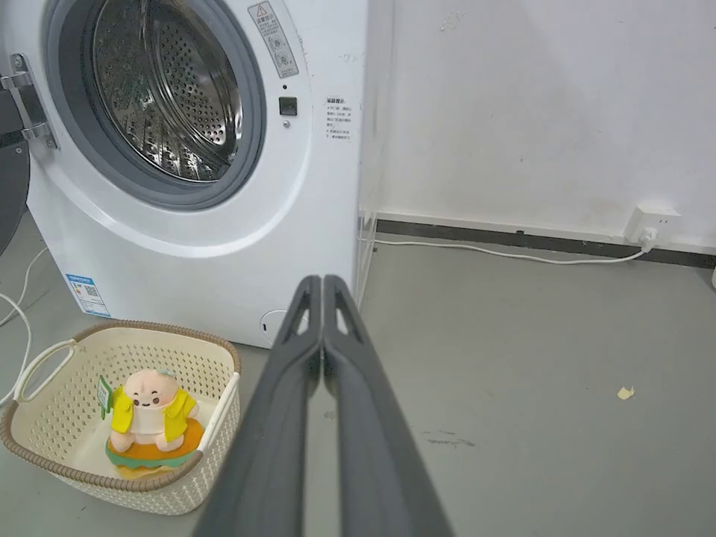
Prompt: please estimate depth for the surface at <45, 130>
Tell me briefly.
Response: The depth of the surface at <45, 130> is 0.505 m.

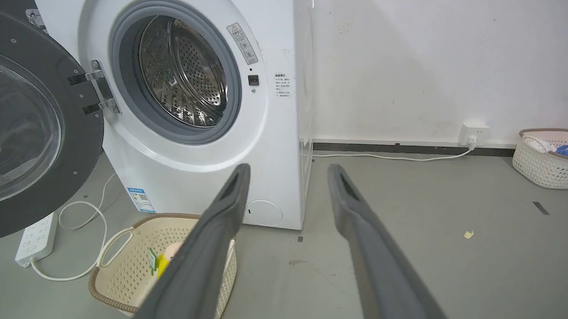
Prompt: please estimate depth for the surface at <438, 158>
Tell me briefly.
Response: The depth of the surface at <438, 158> is 0.993 m.

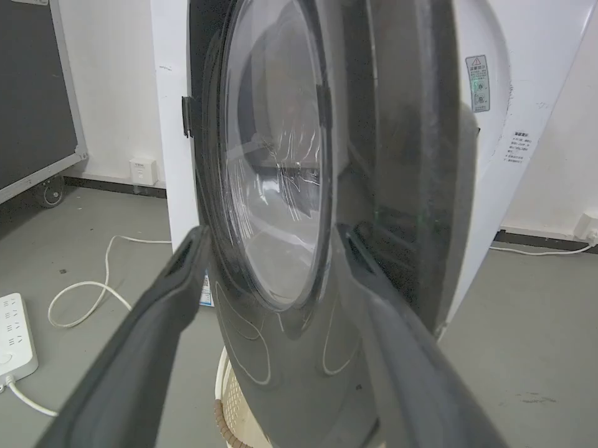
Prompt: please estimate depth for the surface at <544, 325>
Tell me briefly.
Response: The depth of the surface at <544, 325> is 0.823 m.

